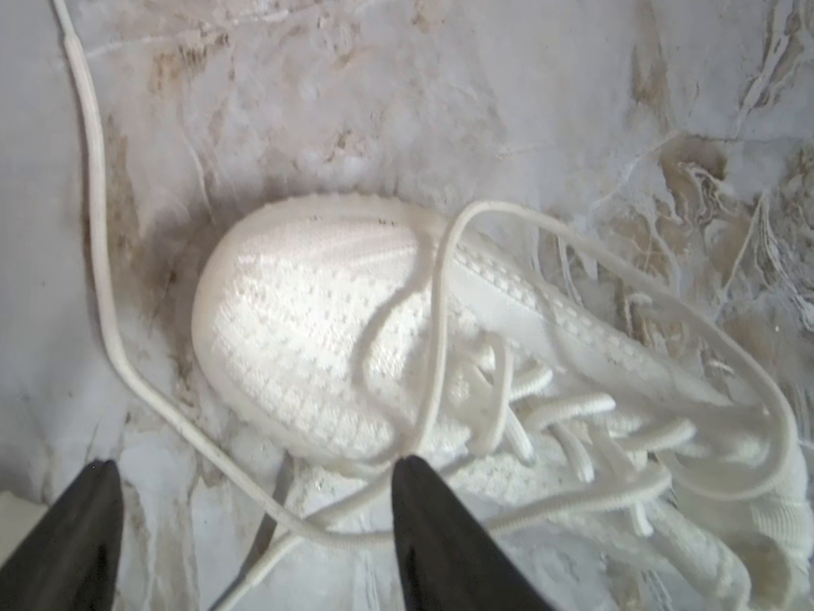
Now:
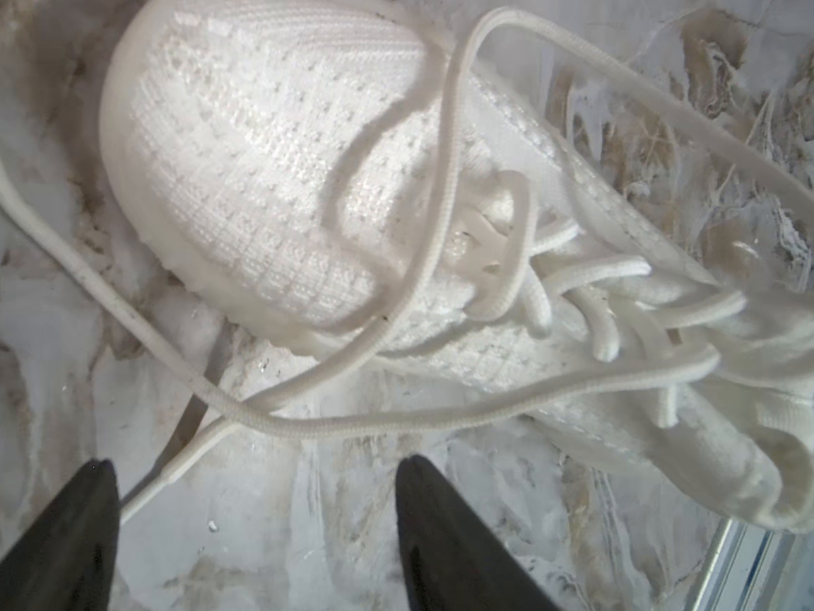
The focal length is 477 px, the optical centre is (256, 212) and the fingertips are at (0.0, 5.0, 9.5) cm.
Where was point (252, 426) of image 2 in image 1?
[312, 539]
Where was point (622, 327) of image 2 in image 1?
[595, 454]
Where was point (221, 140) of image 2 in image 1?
[275, 334]
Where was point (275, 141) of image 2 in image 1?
[313, 326]
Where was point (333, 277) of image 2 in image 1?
[362, 428]
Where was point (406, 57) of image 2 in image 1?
[403, 255]
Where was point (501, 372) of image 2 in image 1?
[508, 489]
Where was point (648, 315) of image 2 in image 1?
[615, 443]
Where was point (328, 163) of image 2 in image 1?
[353, 336]
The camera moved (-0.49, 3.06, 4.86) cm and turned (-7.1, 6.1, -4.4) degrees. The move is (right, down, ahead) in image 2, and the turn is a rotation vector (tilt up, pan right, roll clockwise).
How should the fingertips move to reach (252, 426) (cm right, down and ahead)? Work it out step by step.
Same point in image 1: (312, 539)
Lens distortion: small, but non-square pixels can throw off triangulation
Estimated depth: about 12.3 cm
Right of the camera: about -0.1 cm
Down from the camera: about 5.2 cm
Offset = (right, down, depth) - fingertips = (-0.1, 5.2, 12.3) - (0.0, 5.0, 9.5) = (-0.1, 0.2, 2.8) cm
Would closing now pinch that exact spot? no
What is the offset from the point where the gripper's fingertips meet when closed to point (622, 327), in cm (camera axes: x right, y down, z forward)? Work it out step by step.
Same point in image 1: (595, 454)
Lens distortion: small
Corrected for the turn = (595, 454) rotated by (7.1, -6.1, 4.4) degrees = (494, 392)
Parallax in x = 494 - 622 = -128 px
Pixels from centre = 494 - 256 = 238 px
Depth = (focal length * move right - pixels from centre * move ahead) / parallax = (477 * (-0.49) - 238 * 4.86) / (-128) = (-233.73 - 1156.68) / (-128) = -1390.41 / (-128) = 10.9 cm
Right of the camera: about 8.4 cm
Down from the camera: about 2.4 cm
Offset = (right, down, depth) - fingertips = (8.4, 2.4, 10.9) - (0.0, 5.0, 9.5) = (8.4, -2.6, 1.4) cm
Would closing now pinch that exact spot? no
